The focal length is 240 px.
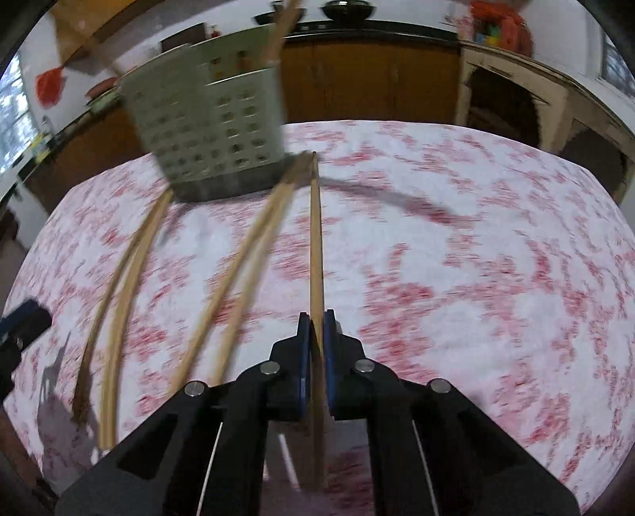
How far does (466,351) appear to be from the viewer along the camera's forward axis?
0.109 metres

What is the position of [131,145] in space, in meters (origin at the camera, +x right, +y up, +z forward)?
(-1.327, 0.803, 1.232)

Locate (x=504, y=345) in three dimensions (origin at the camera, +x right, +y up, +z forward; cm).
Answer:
(11.0, -5.1, 10.6)

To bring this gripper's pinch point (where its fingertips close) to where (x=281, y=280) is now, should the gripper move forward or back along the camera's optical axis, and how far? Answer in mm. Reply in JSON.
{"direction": "forward", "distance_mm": 21}

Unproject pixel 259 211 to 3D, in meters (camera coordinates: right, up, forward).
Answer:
(-0.046, 0.037, 0.191)

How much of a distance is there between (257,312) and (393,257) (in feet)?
0.297

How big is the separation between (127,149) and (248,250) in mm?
1896

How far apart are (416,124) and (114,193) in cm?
45.0

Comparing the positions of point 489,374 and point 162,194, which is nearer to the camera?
point 489,374

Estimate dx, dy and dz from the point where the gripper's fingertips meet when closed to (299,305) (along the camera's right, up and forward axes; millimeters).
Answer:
(-11, 10, 9)

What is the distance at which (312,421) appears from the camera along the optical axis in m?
0.097

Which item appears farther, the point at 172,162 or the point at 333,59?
the point at 333,59

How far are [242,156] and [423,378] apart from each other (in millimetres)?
200

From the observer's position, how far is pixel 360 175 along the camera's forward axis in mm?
210

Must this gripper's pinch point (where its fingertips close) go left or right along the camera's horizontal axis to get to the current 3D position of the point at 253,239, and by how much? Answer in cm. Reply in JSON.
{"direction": "left", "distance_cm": 4.7}

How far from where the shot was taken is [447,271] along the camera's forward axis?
5.58 inches

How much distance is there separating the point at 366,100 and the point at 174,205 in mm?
1254

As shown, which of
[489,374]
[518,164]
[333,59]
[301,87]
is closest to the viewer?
[489,374]

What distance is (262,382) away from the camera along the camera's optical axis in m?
0.068

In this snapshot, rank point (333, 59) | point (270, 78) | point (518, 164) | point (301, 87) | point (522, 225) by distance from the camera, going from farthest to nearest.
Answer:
point (301, 87) → point (333, 59) → point (518, 164) → point (522, 225) → point (270, 78)

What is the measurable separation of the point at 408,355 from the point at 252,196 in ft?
0.569

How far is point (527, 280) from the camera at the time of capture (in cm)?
12.8

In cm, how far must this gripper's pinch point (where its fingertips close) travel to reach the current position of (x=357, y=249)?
5.8

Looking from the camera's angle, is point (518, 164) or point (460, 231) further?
point (518, 164)

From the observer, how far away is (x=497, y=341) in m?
0.108

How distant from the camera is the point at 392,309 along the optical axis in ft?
0.430

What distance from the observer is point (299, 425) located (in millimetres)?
97
